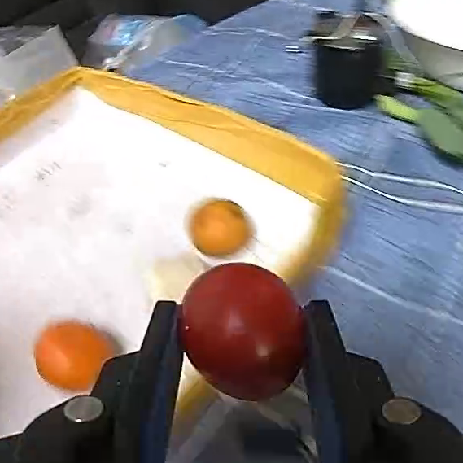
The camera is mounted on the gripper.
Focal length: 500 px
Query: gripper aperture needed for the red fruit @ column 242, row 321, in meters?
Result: 0.026 m.
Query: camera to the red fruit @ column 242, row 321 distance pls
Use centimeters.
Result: 9.7 cm.
